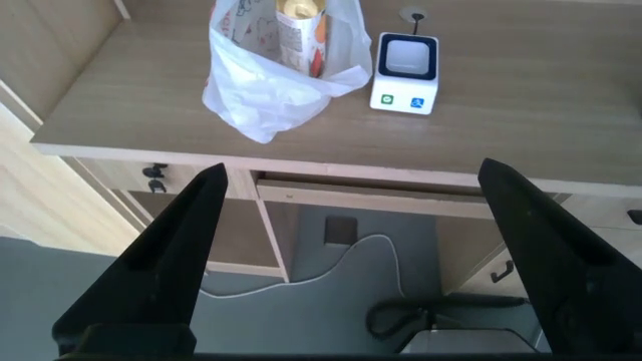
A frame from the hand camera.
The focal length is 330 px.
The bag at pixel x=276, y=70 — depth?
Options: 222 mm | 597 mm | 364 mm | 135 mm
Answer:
364 mm
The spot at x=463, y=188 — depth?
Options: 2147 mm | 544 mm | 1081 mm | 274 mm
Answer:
544 mm
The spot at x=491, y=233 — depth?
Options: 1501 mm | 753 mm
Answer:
753 mm
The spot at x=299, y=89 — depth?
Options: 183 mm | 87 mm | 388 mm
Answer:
388 mm
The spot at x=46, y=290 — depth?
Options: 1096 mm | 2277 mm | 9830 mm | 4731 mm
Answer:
1096 mm
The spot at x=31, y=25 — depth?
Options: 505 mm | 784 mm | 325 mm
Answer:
505 mm
